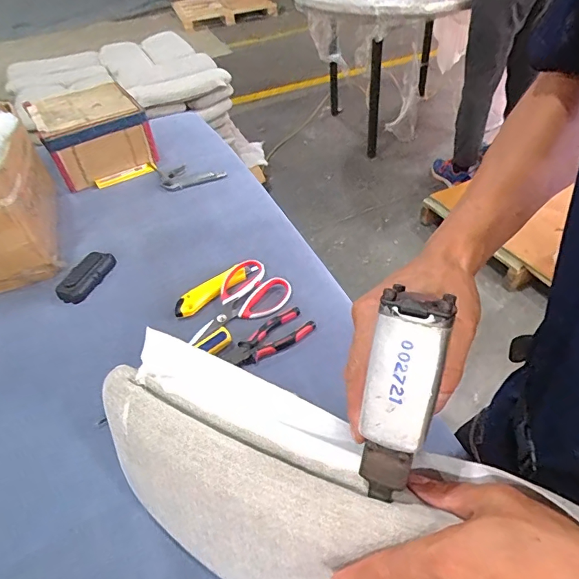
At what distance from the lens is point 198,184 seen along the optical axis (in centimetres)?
95.1

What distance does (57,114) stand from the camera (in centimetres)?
98.1

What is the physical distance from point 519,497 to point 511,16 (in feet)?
6.156

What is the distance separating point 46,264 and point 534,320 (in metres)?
0.849

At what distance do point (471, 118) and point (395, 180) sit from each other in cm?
49.9

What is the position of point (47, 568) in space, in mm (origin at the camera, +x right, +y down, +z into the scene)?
(-245, 282, 440)

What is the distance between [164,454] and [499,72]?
1.951 m

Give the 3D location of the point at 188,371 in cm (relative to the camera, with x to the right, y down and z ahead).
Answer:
(-8.0, 6.5, 34.2)

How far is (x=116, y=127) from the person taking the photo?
93.2 cm

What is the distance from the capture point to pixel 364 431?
10.38 inches

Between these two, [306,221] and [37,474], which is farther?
[306,221]

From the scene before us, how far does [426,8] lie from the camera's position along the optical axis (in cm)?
178.3

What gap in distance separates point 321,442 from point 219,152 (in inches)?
36.44

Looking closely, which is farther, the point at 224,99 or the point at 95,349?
the point at 224,99

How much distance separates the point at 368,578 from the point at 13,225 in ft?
2.236

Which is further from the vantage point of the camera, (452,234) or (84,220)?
(84,220)

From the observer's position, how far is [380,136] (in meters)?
2.398

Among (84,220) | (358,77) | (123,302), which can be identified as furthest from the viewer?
(358,77)

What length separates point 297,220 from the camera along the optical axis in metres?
2.085

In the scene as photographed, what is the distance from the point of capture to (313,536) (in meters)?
0.295

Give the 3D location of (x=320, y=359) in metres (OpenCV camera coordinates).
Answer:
(0.043, 0.097, 0.604)

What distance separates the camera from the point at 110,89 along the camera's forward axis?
0.994 m

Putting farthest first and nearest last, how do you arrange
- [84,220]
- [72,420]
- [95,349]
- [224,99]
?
[224,99] → [84,220] → [95,349] → [72,420]
